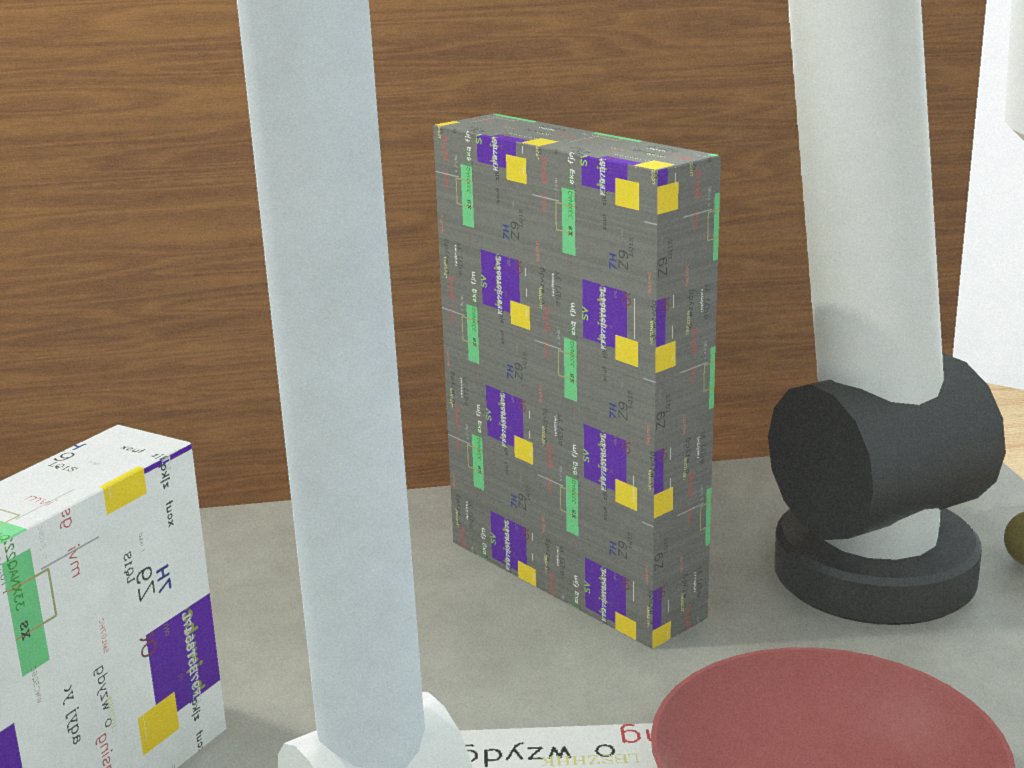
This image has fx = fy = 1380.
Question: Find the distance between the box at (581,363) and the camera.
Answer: 33.9 in

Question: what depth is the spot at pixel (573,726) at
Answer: 31.8 in

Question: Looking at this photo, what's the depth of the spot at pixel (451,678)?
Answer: 33.8 in

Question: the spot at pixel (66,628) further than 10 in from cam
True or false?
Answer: true

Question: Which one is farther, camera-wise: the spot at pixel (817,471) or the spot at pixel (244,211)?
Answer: the spot at pixel (244,211)

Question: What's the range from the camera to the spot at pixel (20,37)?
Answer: 40.0 in

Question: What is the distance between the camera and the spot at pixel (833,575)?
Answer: 35.5 in

